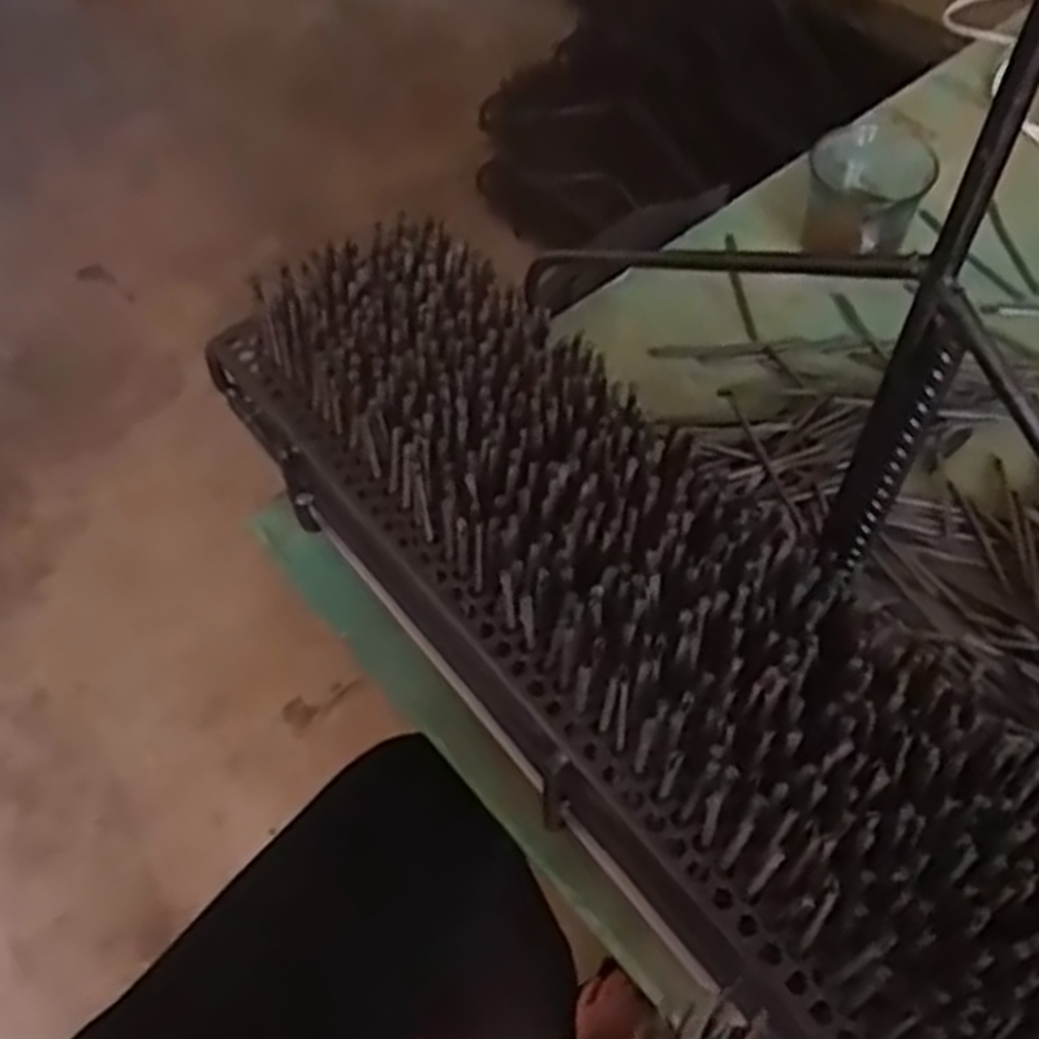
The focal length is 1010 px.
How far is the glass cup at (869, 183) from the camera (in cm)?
65.6
